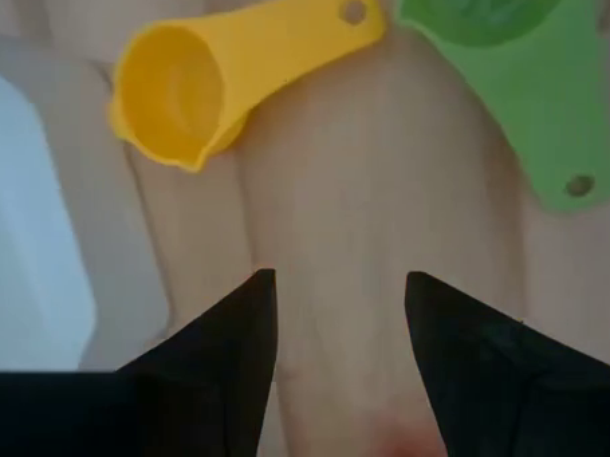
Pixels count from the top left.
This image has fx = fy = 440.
| jaw tip to the yellow measuring cup distance | 6 inches |
